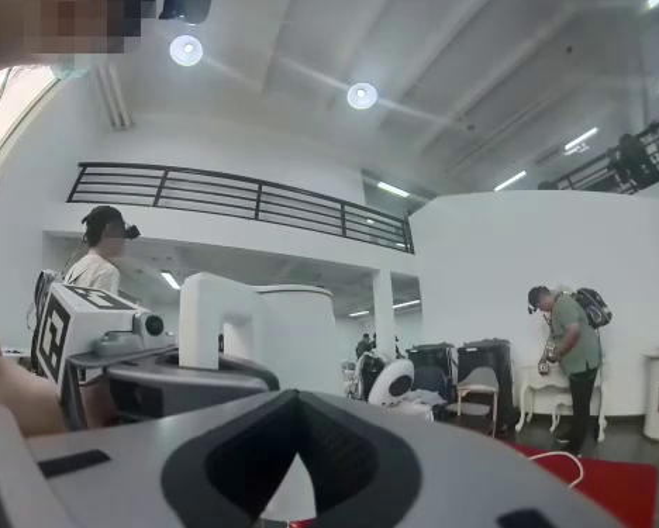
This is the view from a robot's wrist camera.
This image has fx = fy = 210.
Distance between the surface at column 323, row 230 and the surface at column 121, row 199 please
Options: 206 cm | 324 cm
324 cm
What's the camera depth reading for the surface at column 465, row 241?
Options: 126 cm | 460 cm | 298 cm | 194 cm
298 cm
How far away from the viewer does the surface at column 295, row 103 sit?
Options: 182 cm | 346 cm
346 cm
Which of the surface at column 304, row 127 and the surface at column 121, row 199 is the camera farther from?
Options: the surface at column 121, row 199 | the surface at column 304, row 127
the surface at column 304, row 127
